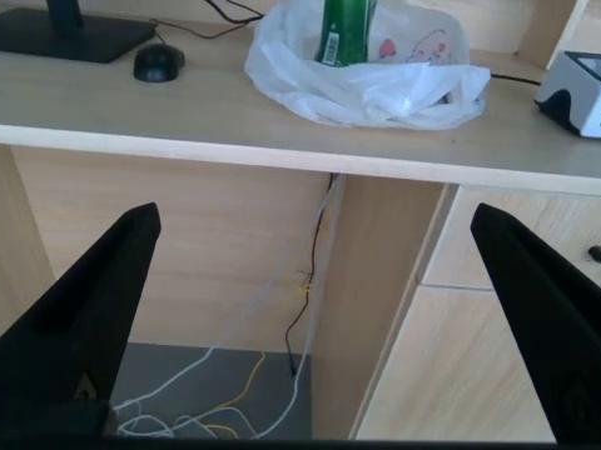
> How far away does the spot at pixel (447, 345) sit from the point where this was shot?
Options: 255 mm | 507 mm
507 mm
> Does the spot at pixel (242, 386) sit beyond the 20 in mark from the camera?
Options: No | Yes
Yes
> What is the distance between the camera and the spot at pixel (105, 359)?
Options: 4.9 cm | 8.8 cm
8.8 cm
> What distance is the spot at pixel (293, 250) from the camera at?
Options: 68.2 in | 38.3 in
38.3 in
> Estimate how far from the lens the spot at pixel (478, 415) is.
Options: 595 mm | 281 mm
595 mm
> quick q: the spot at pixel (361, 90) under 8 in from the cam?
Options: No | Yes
No
